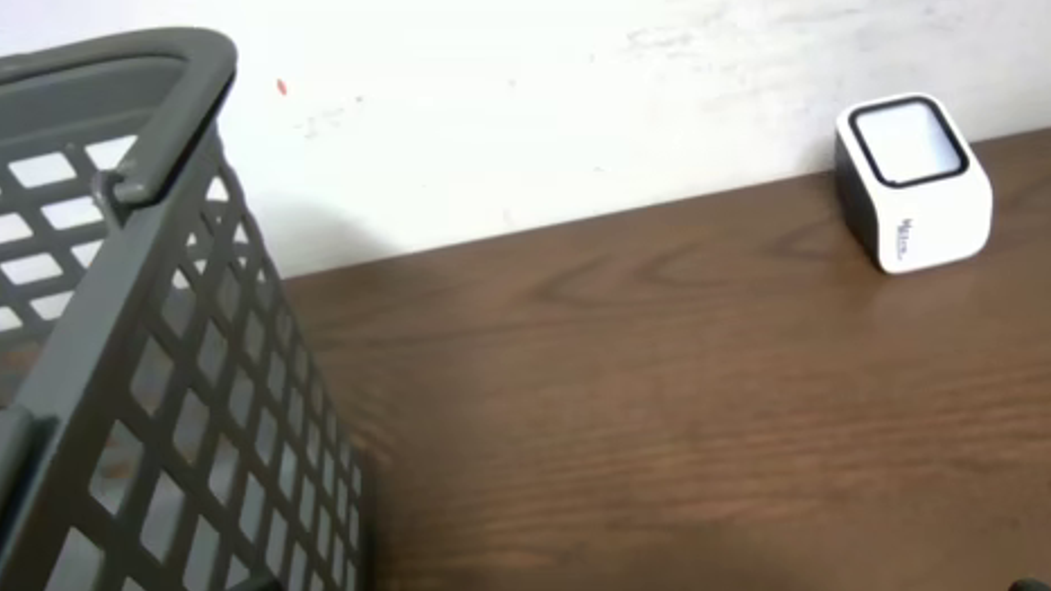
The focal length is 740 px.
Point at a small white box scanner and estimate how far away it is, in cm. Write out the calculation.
Position in the image: (912, 183)
Edges: (891, 98), (933, 265)
Span in pixels = √((933 − 891)² + (265 − 98)²) = 172 px
True span ≈ 13.5 cm
Depth = focal length × true span / span in pixels = 740 × 13.5 / 172 = 58.1 cm
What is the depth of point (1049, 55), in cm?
63.3
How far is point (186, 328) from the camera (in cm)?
24.8
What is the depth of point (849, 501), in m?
0.424
